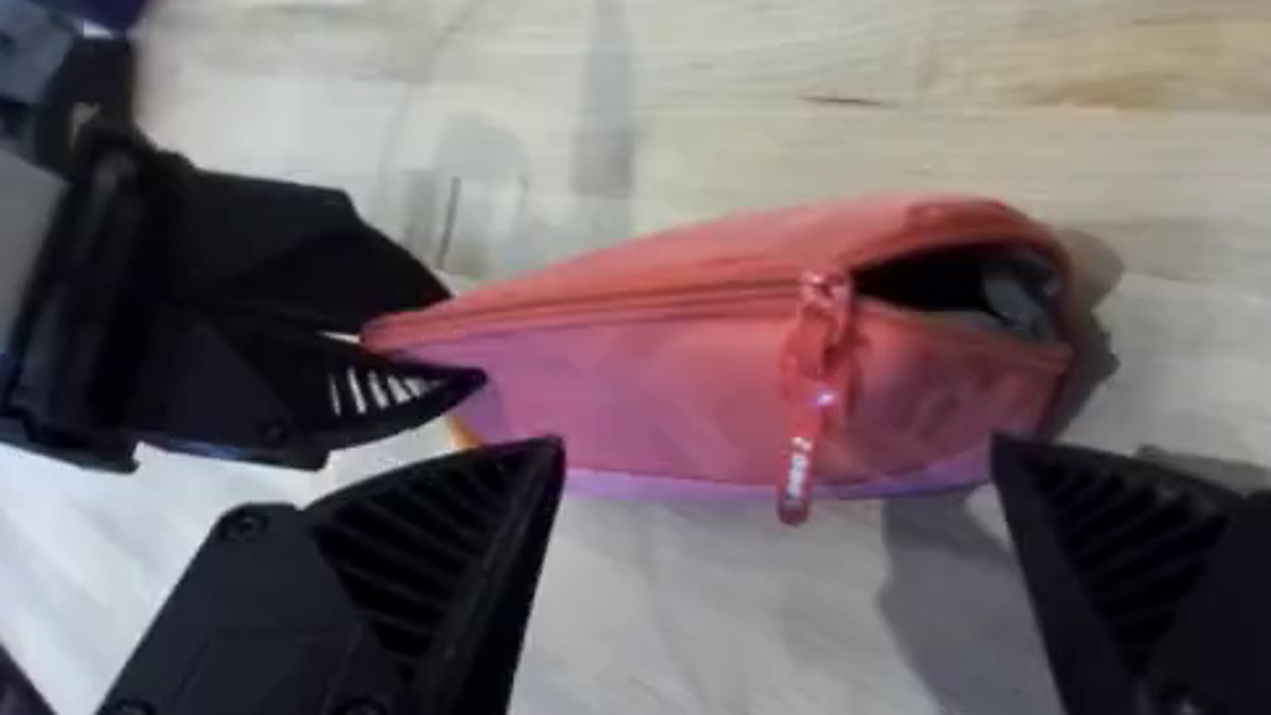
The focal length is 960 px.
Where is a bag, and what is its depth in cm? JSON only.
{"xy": [803, 347], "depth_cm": 21.7}
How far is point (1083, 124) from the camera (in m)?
0.28
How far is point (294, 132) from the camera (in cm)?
56.6
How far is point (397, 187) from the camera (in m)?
0.49
